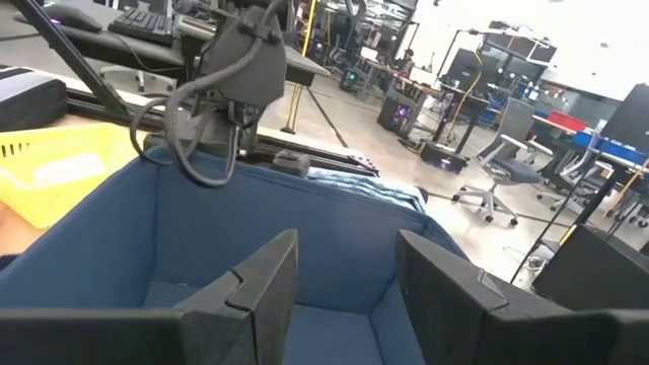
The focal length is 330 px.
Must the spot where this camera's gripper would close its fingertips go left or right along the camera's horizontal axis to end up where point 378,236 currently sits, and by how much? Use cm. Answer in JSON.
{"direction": "right", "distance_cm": 4.6}

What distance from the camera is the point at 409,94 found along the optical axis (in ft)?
15.331

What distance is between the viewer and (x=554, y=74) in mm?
4455

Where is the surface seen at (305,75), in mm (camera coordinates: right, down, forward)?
(-51, -346, 1045)

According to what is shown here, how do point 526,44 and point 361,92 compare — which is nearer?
point 526,44

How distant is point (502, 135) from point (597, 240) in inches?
53.47

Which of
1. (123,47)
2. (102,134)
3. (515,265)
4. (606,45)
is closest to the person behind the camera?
(102,134)

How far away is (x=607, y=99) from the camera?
4.150 meters

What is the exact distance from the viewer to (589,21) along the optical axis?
4.121 metres

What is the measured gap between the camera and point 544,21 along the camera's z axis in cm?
433.8

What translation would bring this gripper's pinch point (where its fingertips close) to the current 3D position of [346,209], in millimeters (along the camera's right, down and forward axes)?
(13, 5, 200)

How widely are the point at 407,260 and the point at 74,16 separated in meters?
1.003

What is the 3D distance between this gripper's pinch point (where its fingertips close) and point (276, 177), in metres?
0.187

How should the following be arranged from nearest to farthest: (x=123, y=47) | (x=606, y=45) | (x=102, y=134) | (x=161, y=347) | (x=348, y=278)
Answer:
(x=161, y=347), (x=348, y=278), (x=102, y=134), (x=123, y=47), (x=606, y=45)

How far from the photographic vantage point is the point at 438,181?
3.576 meters

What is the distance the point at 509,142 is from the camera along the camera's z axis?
117.57 inches

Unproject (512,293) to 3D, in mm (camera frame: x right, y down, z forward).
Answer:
(38, 22, 65)

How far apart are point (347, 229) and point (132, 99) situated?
0.569 metres

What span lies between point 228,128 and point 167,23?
971 millimetres

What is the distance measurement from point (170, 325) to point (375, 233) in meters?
0.299

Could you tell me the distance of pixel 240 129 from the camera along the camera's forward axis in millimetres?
320

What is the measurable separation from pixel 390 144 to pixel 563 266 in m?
2.489

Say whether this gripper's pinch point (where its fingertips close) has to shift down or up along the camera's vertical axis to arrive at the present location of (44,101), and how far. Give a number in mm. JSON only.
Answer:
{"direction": "up", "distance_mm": 136}

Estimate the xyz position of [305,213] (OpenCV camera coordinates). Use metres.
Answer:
(-0.015, 0.027, 0.305)

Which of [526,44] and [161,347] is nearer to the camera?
[161,347]

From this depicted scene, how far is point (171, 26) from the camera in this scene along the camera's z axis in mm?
1019
